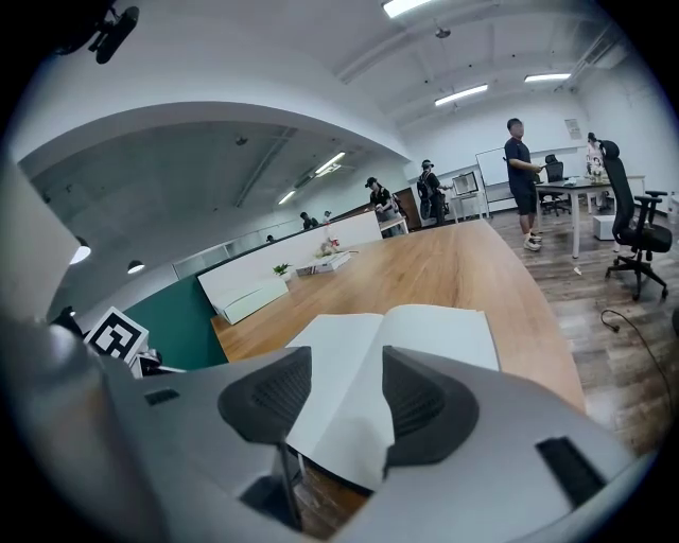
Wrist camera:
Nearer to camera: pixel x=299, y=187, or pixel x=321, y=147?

Pixel x=321, y=147.

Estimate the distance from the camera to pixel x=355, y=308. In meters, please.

0.31 m.

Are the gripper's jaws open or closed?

Open

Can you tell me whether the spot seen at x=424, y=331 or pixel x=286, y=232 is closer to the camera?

The spot seen at x=424, y=331.

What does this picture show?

A fisheye view past a gripper's two dark fingers shows an open blank book on a wooden table, in a bright office-like room with several people in the background.

